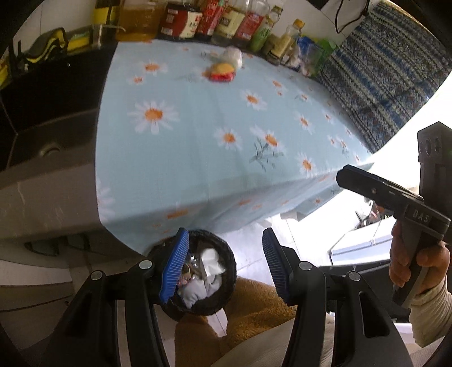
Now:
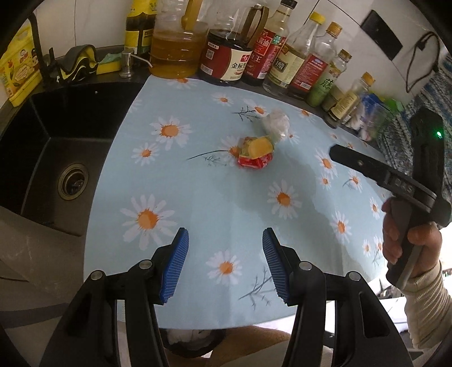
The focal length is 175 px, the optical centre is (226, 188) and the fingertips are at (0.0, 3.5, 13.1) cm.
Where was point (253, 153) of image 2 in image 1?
[221, 70]
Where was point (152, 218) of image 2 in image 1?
[158, 113]
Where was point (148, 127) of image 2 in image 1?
[134, 67]
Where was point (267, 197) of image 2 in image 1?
[240, 97]
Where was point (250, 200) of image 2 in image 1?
[228, 98]
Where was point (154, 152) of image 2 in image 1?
[144, 78]
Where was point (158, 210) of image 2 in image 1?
[161, 107]
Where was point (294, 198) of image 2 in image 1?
[260, 99]
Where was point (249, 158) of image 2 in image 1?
[219, 74]
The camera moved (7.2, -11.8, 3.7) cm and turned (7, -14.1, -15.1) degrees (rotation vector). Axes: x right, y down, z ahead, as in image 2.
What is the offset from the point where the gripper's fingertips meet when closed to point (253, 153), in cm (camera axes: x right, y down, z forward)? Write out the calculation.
Match in image 1: (221, 70)
Lens distortion: too large to triangulate
Depth by eye ≈ 24.1 cm
Right of the camera ≈ 3.7 cm
Down from the camera ≈ -5.0 cm
From the fingertips = (right, down, depth) - fingertips = (3.7, -5.0, 24.1) - (0.0, 3.5, 13.1) = (3.7, -8.5, 11.0) cm
Between the fingers? no
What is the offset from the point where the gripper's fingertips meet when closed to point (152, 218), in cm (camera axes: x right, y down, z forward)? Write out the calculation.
Match in image 1: (158, 113)
Lens distortion: too large to triangulate
Depth by eye ≈ 18.3 cm
Right of the camera ≈ -8.4 cm
Down from the camera ≈ 3.4 cm
From the fingertips = (right, down, depth) - fingertips = (-8.4, 3.4, 18.3) - (0.0, 3.5, 13.1) = (-8.4, -0.1, 5.2) cm
Between the fingers? no
